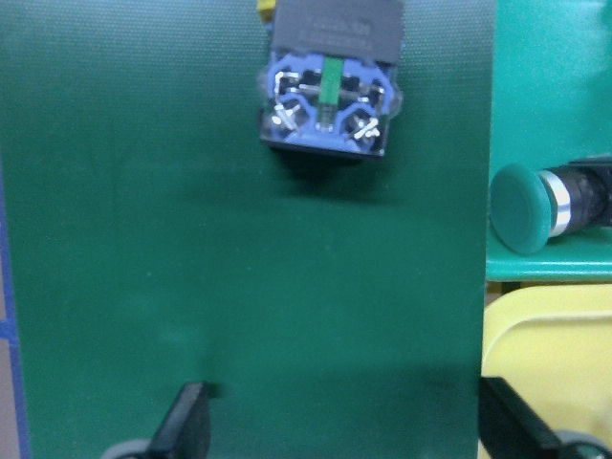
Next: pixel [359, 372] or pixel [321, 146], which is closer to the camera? Pixel [321, 146] is closer to the camera.
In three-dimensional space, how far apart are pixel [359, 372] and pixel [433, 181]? 2.6 inches
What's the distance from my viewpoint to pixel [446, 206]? Roughly 5.6 inches from the viewpoint.
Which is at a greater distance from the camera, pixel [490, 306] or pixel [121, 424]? It would be pixel [490, 306].
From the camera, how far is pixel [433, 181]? It's roughly 5.5 inches from the lens.
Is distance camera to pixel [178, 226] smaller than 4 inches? no
